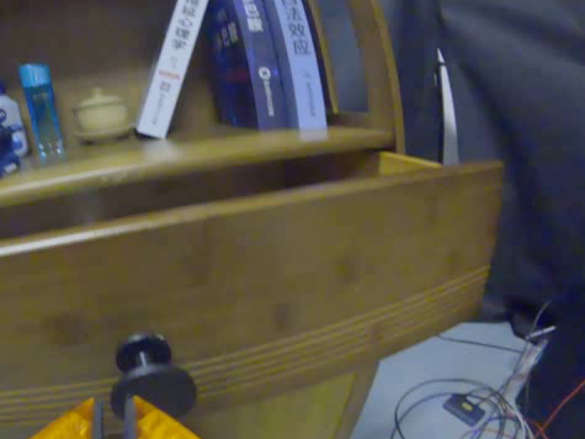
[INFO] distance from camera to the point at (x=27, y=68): 16 in
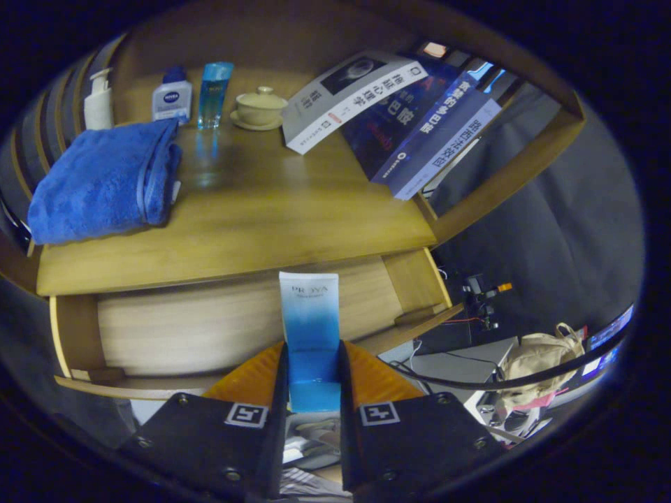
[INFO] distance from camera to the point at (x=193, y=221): 8 in
